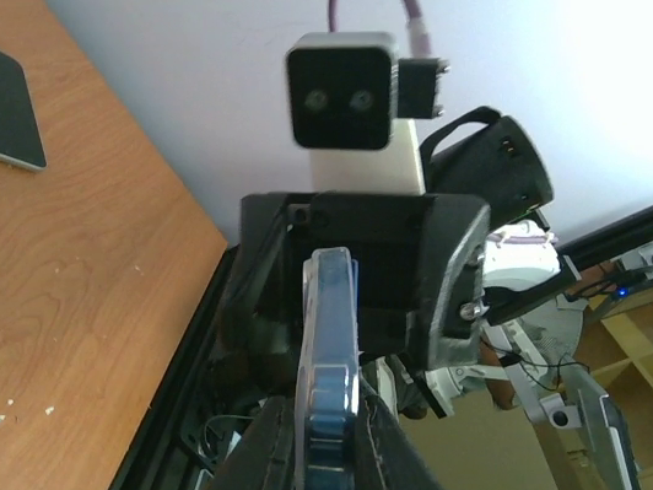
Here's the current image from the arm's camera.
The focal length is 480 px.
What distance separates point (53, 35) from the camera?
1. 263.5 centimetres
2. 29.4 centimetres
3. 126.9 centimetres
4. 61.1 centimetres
4. 61.1 centimetres
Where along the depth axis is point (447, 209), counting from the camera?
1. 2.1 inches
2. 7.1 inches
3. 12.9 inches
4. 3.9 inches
2. 7.1 inches
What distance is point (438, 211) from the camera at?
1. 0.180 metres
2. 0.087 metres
1. 0.180 metres
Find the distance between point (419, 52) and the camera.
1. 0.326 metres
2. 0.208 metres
2. 0.208 metres
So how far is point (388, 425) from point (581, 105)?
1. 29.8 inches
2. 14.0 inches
1. 29.8 inches
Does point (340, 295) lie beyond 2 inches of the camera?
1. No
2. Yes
2. Yes
